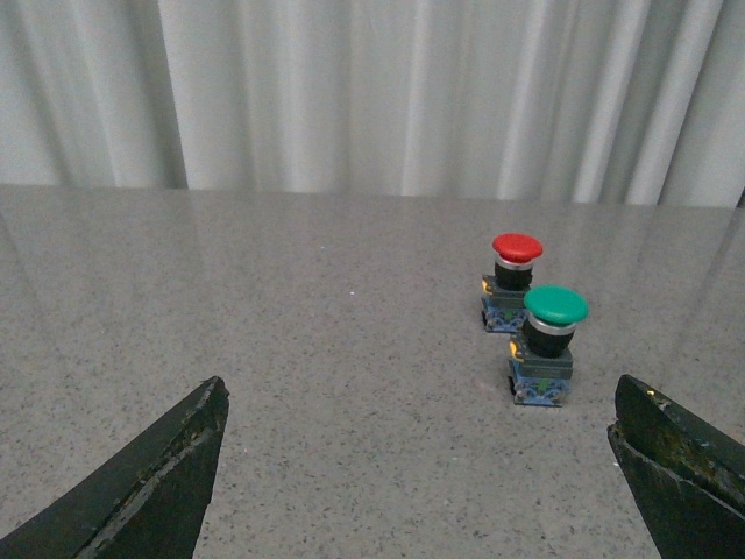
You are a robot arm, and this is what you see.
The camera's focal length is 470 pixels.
Q: In the left-right direction, how far is the green-capped button at (x=547, y=345) from the fingers? Measure in cm. Use a full sentence.
A: The lateral move that lines the hand up with the green-capped button at (x=547, y=345) is 9.6 centimetres to the right.
Q: After a 7 centimetres push forward along its pointing axis, is the end effector still shy of the green-capped button at (x=547, y=345)? (Y/N)
A: Y
